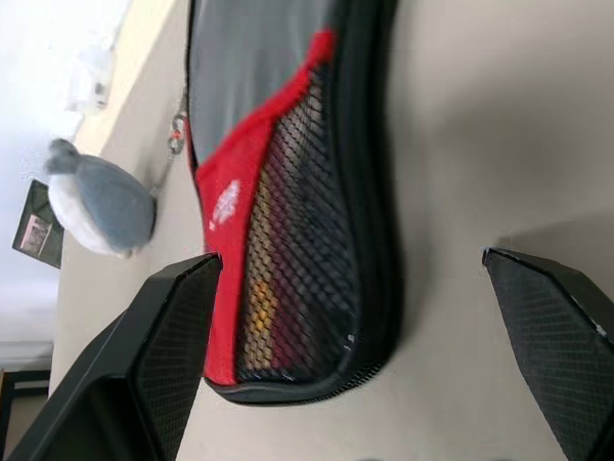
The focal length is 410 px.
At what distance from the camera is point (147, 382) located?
6.3 centimetres

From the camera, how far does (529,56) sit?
0.107 meters

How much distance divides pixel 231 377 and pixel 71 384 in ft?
0.354

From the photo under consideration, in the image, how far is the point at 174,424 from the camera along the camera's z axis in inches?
2.85

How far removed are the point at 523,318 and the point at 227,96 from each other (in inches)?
6.96

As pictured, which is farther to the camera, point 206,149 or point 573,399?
point 206,149

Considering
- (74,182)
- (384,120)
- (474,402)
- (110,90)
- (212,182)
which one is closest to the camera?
(474,402)

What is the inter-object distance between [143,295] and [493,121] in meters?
0.098

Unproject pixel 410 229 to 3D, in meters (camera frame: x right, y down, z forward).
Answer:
(0.032, 0.000, 0.124)

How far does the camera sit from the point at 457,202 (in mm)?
114

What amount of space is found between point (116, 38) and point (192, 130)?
1.564 feet

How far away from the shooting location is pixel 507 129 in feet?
0.352

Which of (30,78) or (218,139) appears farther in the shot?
(30,78)

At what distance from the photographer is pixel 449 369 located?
109 millimetres

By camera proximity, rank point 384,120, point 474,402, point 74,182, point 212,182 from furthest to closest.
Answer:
point 74,182, point 212,182, point 384,120, point 474,402

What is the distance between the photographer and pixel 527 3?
0.359ft

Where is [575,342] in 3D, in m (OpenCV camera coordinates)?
(0.046, 0.019, 0.069)

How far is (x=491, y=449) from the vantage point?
0.319 ft

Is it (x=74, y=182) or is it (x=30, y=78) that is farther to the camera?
(x=30, y=78)

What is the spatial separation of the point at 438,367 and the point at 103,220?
0.277 meters

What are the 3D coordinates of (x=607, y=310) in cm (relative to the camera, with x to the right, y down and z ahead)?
(5.1, 1.4, 6.7)

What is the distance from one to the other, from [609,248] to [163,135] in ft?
1.085

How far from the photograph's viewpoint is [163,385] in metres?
0.068
